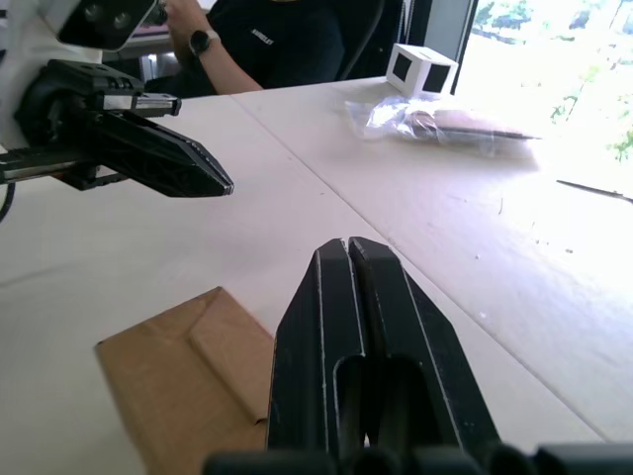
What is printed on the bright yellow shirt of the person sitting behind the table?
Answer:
The person's shirt is black, not yellow, with a small line of light text on it.
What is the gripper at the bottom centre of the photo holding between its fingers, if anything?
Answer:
Nothing; its fingers are closed
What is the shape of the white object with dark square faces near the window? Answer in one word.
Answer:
Cube
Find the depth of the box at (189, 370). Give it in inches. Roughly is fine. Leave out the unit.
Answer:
6
